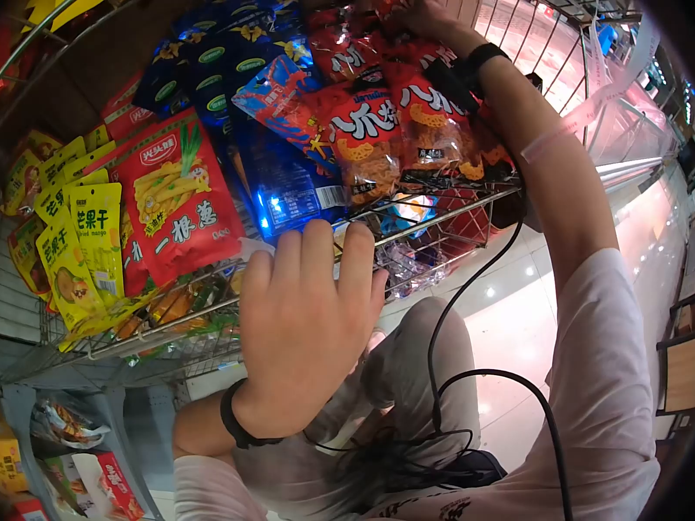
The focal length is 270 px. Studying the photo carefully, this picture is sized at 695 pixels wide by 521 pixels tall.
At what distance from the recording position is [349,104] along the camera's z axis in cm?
25.8

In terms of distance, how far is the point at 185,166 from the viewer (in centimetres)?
27.7

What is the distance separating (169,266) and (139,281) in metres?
0.067

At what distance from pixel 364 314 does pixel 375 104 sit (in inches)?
8.83

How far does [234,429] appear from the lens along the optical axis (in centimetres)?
17.4

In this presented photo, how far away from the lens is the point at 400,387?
0.433m

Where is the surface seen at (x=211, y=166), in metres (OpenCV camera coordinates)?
(-0.171, -0.122, 0.295)

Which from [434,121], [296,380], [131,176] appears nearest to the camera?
[296,380]

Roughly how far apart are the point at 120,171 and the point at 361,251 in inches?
13.89

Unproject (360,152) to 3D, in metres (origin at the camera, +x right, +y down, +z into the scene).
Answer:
(0.015, -0.111, 0.258)

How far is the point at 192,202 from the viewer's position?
0.276m

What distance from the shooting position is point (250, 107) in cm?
24.4

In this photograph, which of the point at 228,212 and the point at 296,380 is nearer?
the point at 296,380

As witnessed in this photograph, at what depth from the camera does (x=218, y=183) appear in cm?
29.6

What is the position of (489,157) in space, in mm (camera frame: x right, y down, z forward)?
(157, -111, 246)

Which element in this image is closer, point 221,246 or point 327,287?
point 327,287

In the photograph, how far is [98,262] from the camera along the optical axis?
0.247 m

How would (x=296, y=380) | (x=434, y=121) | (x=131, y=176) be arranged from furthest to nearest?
(x=131, y=176) → (x=434, y=121) → (x=296, y=380)

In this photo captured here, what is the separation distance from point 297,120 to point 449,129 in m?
0.176

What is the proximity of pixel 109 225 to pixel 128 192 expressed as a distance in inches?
1.98

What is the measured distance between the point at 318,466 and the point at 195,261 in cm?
42.5

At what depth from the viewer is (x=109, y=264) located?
252 mm
